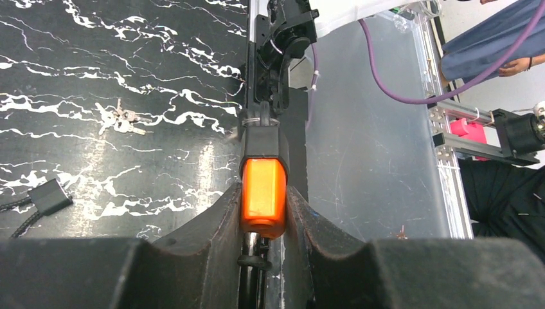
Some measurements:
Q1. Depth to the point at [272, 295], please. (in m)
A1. 0.425 m.

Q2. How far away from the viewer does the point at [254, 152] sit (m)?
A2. 0.118 m.

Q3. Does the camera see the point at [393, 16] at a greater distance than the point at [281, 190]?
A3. Yes.

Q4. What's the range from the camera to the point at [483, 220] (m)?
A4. 0.867 m.

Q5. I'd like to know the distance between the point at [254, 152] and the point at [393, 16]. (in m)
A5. 0.854 m.

